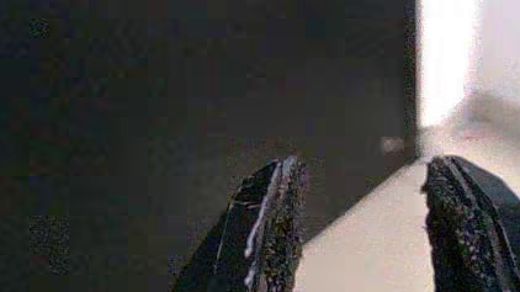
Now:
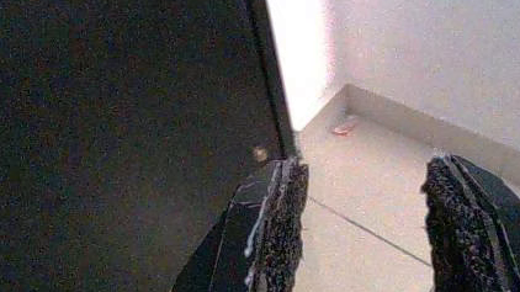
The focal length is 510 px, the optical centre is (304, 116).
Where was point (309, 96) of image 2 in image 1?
[447, 97]
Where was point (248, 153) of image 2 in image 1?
[375, 144]
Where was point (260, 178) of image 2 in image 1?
on the gripper
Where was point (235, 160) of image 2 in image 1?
[366, 150]
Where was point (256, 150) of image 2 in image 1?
[384, 143]
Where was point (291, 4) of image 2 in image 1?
[442, 3]
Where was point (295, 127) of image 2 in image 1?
[425, 126]
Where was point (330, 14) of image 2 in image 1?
[476, 18]
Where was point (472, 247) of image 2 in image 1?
on the gripper
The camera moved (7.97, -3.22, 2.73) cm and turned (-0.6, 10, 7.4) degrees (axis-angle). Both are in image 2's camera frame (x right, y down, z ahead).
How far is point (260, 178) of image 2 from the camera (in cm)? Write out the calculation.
Match in image 1: it moves with the camera, so can't triangulate
Estimated depth ≈ 10.0 cm
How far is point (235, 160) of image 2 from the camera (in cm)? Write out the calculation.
Match in image 1: (366, 150)
Lens distortion: small
Corrected for the turn = (366, 150) rotated by (0.6, -10, -7.4) degrees = (280, 142)
Parallax in x = 280 − 235 = 45 px
Pixels from centre = 280 − 304 = -24 px
Depth = (focal length × move right − pixels from centre × move ahead) ÷ parallax = (510 × 7.97 − (-24) × 2.73) ÷ 45 = (4064.7 − (-65.52)) ÷ 45 = 4130.22 ÷ 45 = 91.8 cm
